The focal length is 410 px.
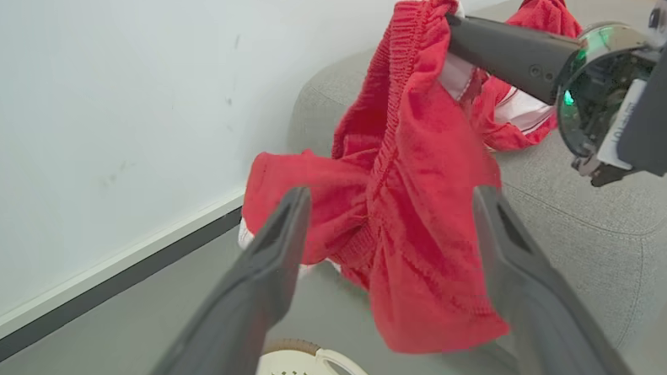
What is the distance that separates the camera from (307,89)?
60.5 cm

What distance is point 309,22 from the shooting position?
0.72 metres

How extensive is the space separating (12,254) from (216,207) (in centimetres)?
28.7

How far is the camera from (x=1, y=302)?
57.7 cm

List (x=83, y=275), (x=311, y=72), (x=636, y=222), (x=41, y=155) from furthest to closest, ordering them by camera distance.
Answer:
(x=311, y=72)
(x=83, y=275)
(x=41, y=155)
(x=636, y=222)

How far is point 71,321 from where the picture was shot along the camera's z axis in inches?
25.95

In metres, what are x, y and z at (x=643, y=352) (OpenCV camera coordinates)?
(0.491, 0.265, 0.569)

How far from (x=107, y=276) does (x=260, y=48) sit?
430 millimetres

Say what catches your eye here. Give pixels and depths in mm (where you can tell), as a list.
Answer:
- hanging garment [414, 233]
- seat [591, 216]: 382 mm

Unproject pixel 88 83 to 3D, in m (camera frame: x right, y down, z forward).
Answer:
(-0.302, -0.130, 0.535)

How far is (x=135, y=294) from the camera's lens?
697mm

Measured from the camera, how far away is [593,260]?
0.38m

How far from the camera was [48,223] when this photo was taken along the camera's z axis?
576 mm

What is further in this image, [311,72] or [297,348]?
[311,72]

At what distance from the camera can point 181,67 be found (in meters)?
0.61

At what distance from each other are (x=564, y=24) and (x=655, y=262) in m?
0.27

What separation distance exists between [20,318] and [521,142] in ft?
2.28

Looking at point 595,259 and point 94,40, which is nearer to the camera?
point 595,259
